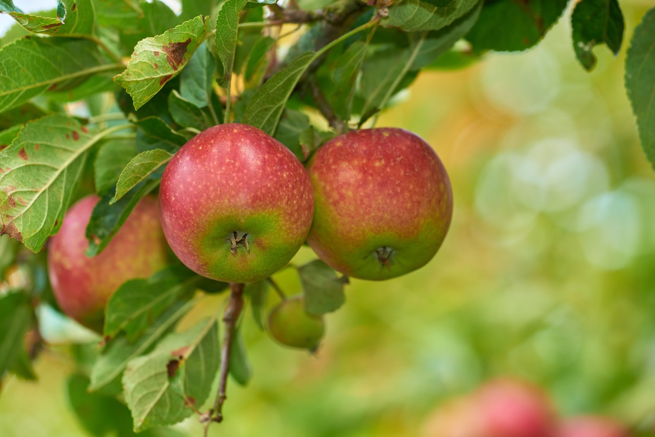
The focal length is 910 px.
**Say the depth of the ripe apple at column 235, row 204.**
15.7 inches

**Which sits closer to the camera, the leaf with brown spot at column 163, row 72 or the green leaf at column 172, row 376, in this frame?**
The leaf with brown spot

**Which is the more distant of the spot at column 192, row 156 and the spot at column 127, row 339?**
The spot at column 127, row 339

